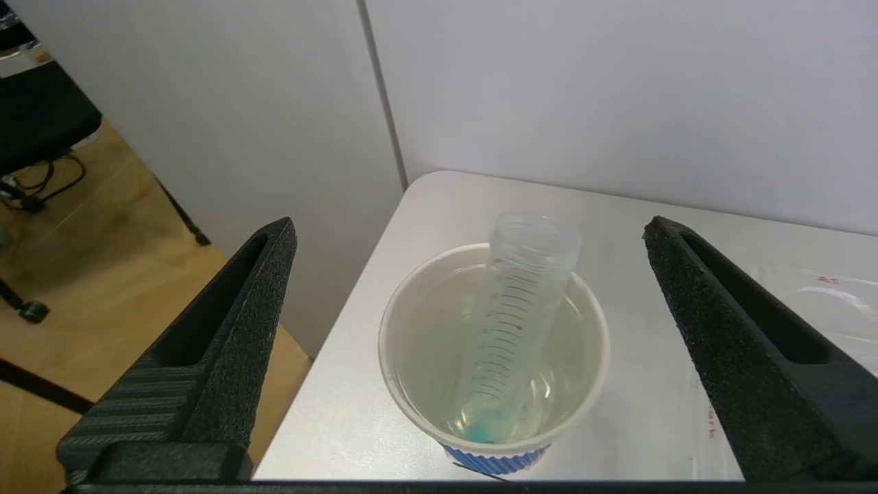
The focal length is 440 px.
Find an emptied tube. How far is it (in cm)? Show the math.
Location: (510, 329)
Endpoints: (475, 320), (546, 336)
Span in the image = sqrt((546 - 475)**2 + (336 - 320)**2) = 73 px
Actual span ~ 2.9 cm
Distance = focal length * actual span / span in the image = 440 * 2.9 / 73 = 17.5 cm
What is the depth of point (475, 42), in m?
0.264
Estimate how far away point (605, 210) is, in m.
0.312
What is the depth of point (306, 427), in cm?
25.3
